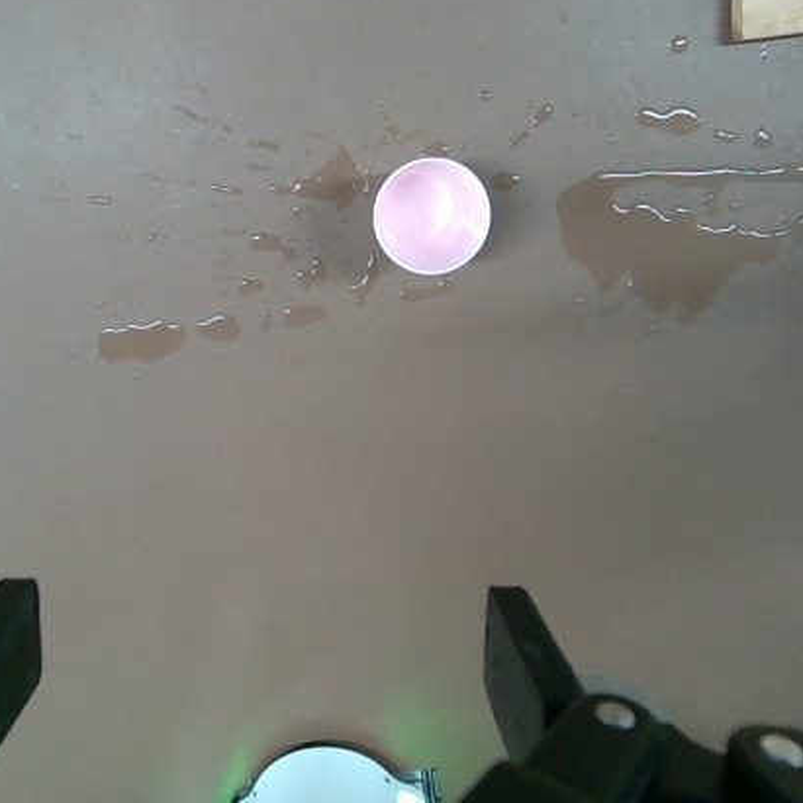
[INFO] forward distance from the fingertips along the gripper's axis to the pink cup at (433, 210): 36.6 cm
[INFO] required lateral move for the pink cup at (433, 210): right
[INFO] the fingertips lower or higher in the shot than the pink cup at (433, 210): lower
